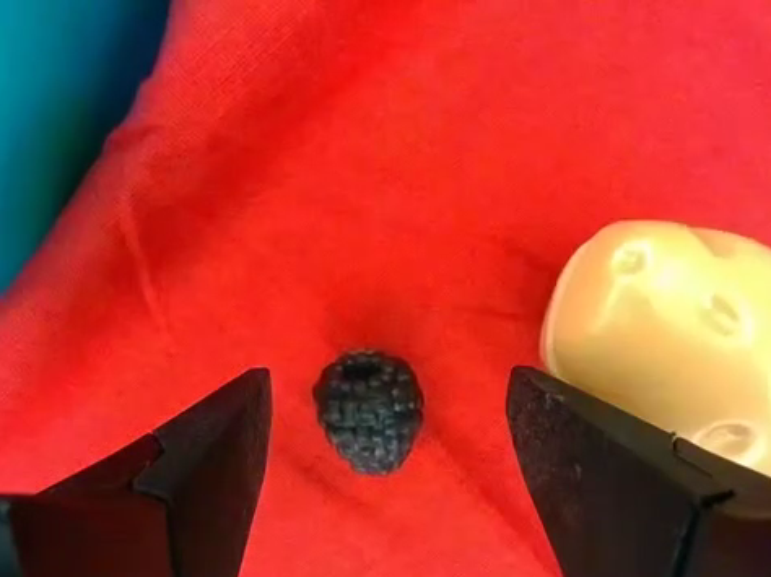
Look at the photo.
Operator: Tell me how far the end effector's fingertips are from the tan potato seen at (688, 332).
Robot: Close to 0.057m.
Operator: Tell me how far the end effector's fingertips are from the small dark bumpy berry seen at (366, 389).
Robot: Close to 0.008m.
